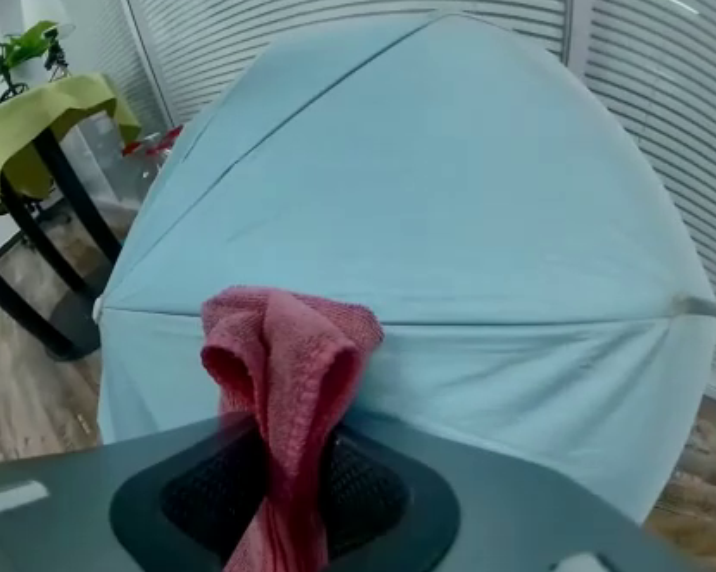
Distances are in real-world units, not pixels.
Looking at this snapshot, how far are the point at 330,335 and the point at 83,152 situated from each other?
94.28 inches

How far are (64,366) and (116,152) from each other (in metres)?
1.24

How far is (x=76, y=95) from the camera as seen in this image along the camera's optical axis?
10.85 inches

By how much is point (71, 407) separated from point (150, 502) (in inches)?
39.52

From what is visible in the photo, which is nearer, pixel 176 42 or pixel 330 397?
pixel 330 397

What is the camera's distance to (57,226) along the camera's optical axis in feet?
4.12

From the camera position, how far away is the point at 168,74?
0.56 meters

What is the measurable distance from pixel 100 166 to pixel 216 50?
5.012ft

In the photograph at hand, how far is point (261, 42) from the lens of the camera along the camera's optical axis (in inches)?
17.89

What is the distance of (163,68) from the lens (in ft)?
1.77

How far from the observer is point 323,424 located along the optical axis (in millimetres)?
78

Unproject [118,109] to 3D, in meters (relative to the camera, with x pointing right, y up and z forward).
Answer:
(-0.658, 0.523, 0.449)

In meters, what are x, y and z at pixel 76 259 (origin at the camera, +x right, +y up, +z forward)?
(-1.642, 0.148, 0.974)

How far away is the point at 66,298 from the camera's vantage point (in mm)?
743

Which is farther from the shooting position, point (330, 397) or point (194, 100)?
point (194, 100)

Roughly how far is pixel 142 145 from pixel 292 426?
3.219 ft

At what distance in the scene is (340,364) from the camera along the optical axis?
7.9cm

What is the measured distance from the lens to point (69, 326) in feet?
2.13

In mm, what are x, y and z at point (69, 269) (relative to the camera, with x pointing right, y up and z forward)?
(-1316, 64, 743)

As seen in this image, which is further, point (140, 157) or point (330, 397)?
point (140, 157)

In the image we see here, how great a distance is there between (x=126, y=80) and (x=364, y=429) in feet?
4.38
